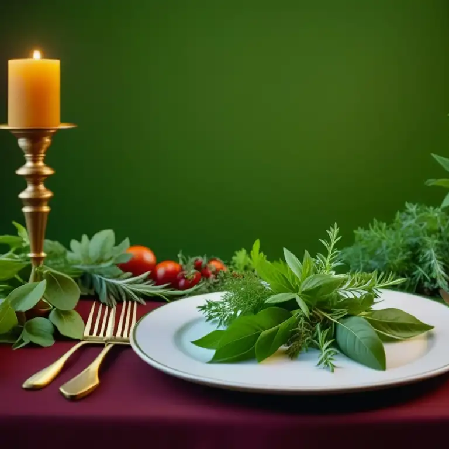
Is the white plate seen at column 303, row 373 further away from the camera than the cherry tomato seen at column 139, row 260? Answer yes or no.
Answer:
no
Please compare the green herb bunch seen at column 306, row 312 and the spot at column 432, row 252 and say which is nearer to the camera. Answer in a sentence.
Answer:
That would be the green herb bunch seen at column 306, row 312.
How far back from the lens is the spot at column 432, row 313? Report lengths in mm. A rough figure will do. Tell me briefly.
Answer:
Looks like 991 mm.
Let me know the depth of the spot at column 234, row 303. Report lengths in mm. A rough figure will do. Answer in a sentence.
Answer:
The spot at column 234, row 303 sits about 938 mm away.
How far off is the spot at column 40, row 261 from whoever took this picture? Report lengths in mm. A rough figure will do. Tell me briefly.
Answer:
Close to 1016 mm.
How far are the green herb bunch seen at column 306, row 312 and the white plate seen at column 303, row 373 from each other? Report lengths in mm. A rough figure will do. Tell me briefly.
Answer:
About 59 mm apart.
